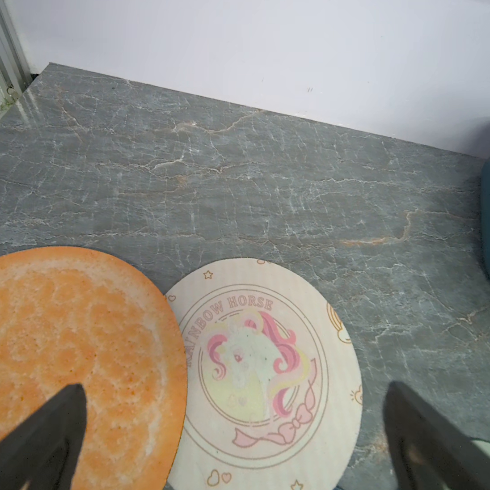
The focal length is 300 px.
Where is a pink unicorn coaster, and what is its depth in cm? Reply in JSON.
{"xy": [275, 392], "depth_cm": 23.1}
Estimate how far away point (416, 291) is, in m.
0.30
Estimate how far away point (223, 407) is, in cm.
22.2
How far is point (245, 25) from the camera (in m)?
0.35
